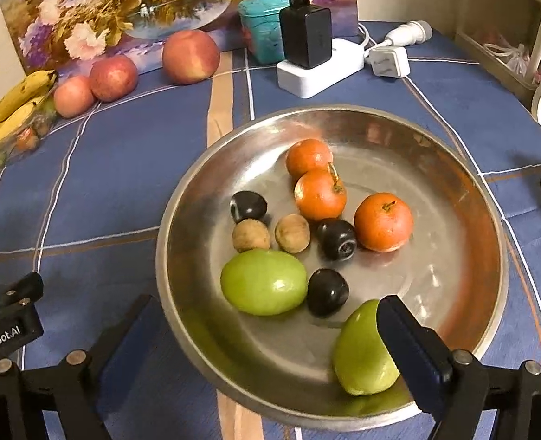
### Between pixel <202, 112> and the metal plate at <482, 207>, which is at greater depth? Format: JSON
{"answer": "pixel <202, 112>"}

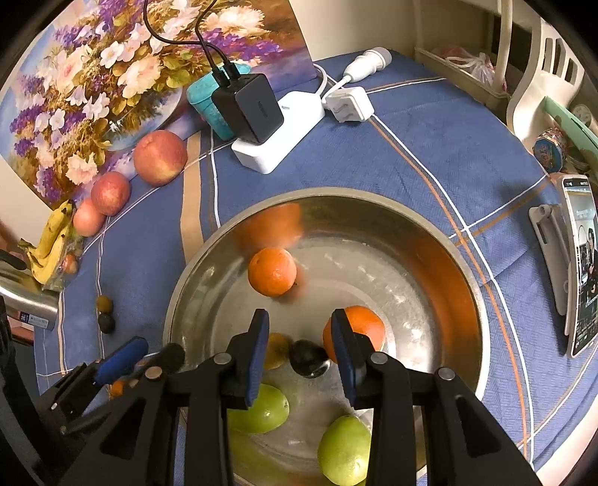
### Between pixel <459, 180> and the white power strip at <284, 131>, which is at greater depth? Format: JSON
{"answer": "white power strip at <284, 131>"}

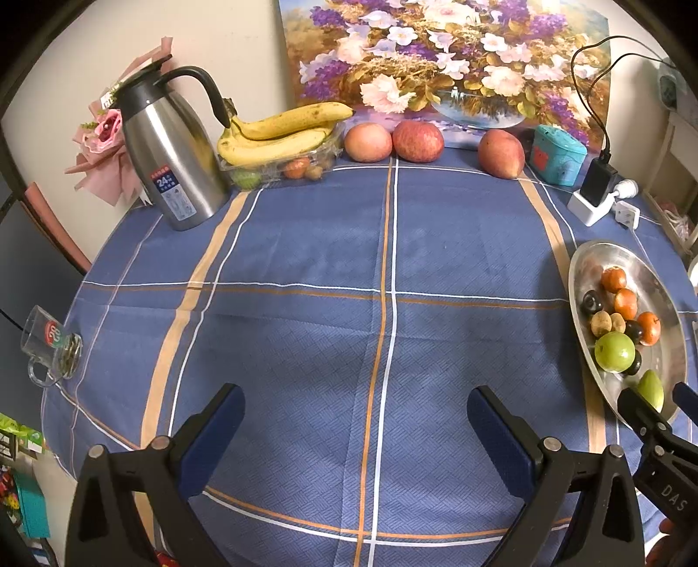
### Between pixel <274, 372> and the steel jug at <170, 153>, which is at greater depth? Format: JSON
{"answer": "steel jug at <170, 153>"}

